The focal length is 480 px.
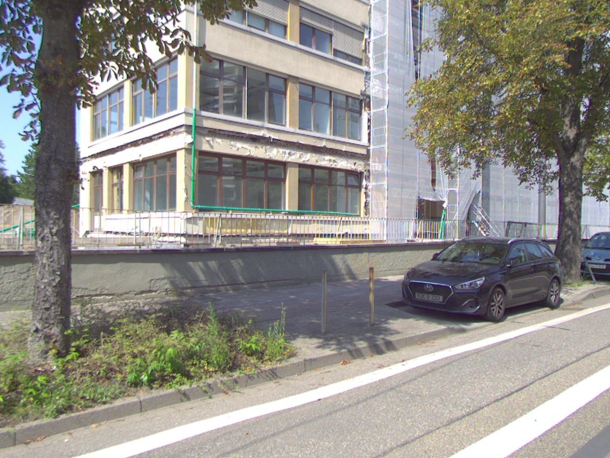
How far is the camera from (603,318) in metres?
8.92

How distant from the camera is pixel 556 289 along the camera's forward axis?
1087 cm

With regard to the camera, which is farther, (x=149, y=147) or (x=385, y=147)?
(x=385, y=147)

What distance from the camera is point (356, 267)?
541 inches

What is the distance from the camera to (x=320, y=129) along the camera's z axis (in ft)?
88.6

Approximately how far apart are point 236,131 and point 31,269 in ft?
48.6

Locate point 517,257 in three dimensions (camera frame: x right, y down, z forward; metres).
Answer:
(4.08, 0.52, 9.54)

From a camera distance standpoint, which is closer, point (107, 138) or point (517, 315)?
point (517, 315)

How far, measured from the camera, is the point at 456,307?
28.5 ft

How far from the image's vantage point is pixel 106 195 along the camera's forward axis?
2659 centimetres

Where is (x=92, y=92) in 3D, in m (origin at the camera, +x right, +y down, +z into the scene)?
(-2.04, -1.26, 4.53)

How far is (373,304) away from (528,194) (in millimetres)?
34391

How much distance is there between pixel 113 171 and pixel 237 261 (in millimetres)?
18558

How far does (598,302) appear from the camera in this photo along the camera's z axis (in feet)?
37.1

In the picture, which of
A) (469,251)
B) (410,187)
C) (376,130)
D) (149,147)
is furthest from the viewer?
(410,187)

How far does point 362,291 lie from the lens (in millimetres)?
11201

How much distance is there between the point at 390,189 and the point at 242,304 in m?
19.4

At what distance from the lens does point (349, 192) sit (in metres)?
27.5

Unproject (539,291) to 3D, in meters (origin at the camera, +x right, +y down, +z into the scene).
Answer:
(4.74, 1.23, 10.09)

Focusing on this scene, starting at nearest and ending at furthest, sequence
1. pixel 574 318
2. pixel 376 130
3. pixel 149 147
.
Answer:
1. pixel 574 318
2. pixel 149 147
3. pixel 376 130

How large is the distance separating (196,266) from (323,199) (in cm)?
2126

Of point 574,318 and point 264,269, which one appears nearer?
point 574,318

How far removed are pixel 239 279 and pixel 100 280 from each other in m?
3.17
